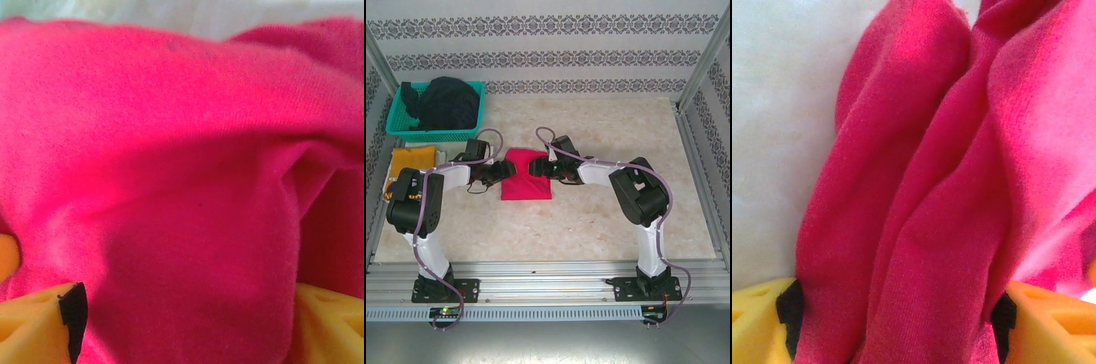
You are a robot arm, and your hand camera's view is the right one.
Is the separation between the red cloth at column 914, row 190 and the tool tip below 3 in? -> yep
